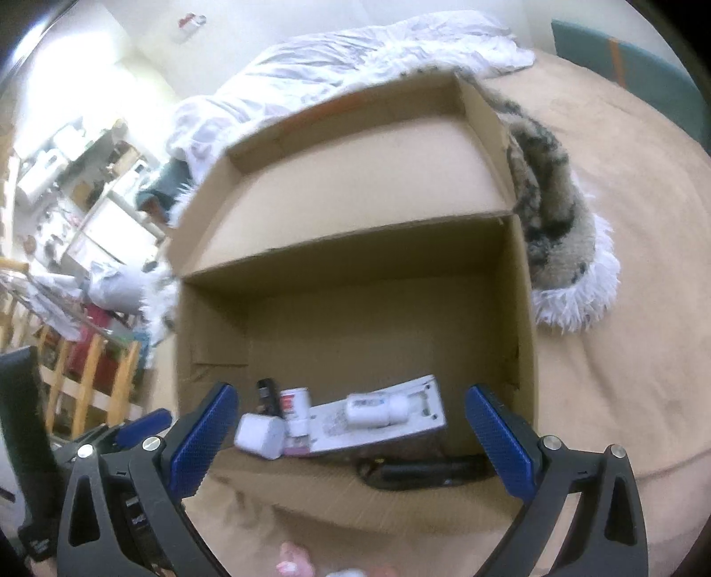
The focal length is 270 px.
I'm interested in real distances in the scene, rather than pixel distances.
straight-line distance the point at 324,104 to the point at 294,154:
7.1 cm
depth to the box located at 356,320:
26.3 cm
